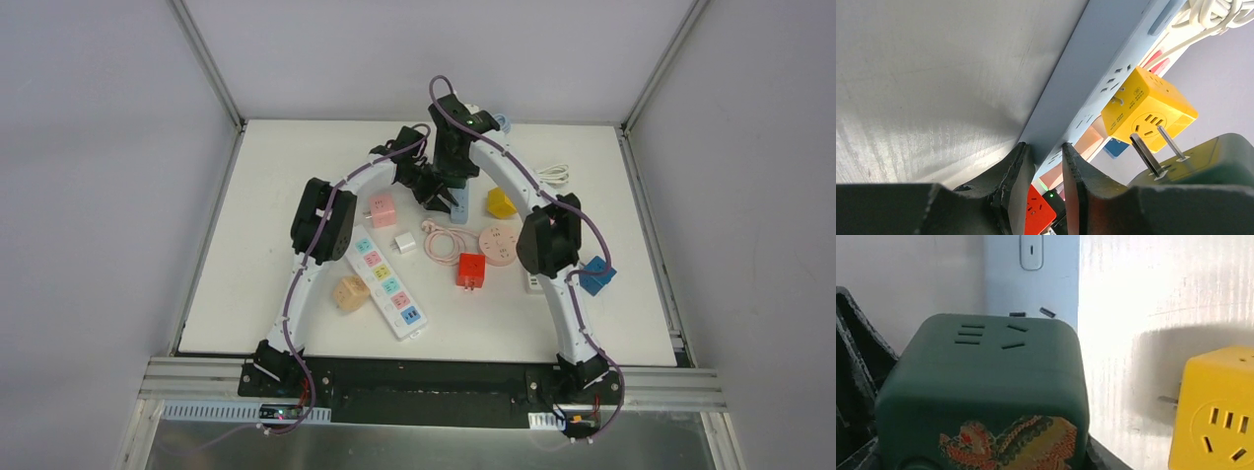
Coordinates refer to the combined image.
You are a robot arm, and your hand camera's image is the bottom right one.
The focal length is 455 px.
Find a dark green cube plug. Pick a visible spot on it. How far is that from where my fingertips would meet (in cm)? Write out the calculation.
Where the fingertips would meet: pixel (982, 438), depth ≈ 14.9 cm
Dark green cube plug: pixel (982, 418), depth ≈ 10.9 cm
Forward = object depth - fingertip depth = 10.9 - 14.9 = -4.0 cm
Right of the fingertips ≈ 0.0 cm
Down from the fingertips ≈ -0.9 cm
Distance = sqrt(forward^2 + right^2 + down^2) = sqrt((-4.0)^2 + 0.0^2 + (-0.9)^2) = 4.1 cm
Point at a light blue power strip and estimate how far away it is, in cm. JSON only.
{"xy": [1030, 236], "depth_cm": 20.4}
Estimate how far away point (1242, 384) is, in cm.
19.3
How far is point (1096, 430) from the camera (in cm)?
26.1
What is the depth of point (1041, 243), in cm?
20.5
